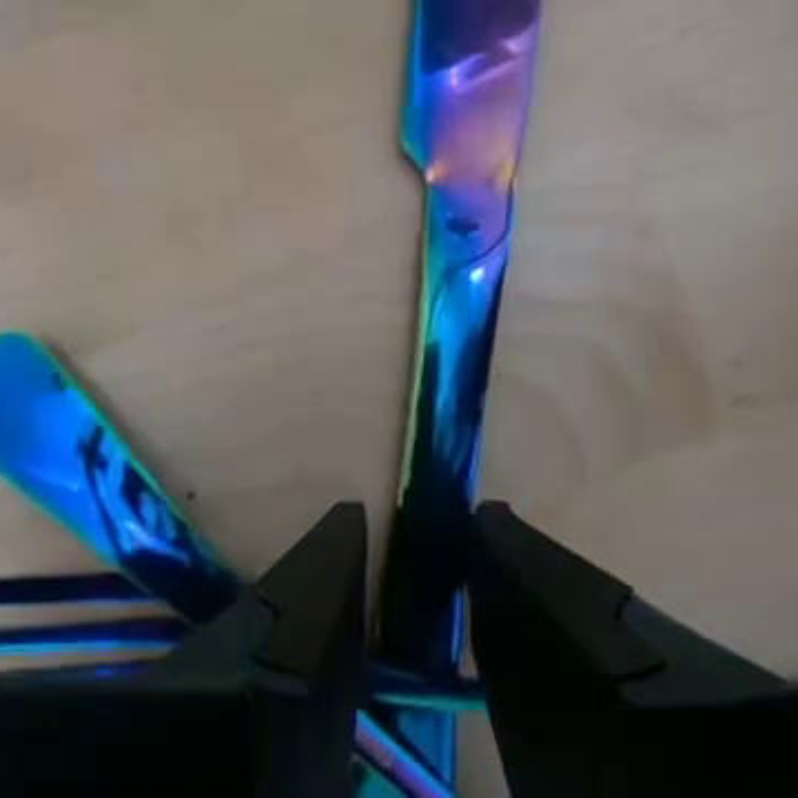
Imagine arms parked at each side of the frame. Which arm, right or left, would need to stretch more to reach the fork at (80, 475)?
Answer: right
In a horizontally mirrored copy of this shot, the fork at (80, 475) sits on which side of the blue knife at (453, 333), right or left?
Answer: right
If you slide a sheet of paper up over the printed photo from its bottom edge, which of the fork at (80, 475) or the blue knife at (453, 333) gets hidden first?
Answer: the fork
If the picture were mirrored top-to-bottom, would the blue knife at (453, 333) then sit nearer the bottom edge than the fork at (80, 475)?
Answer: yes
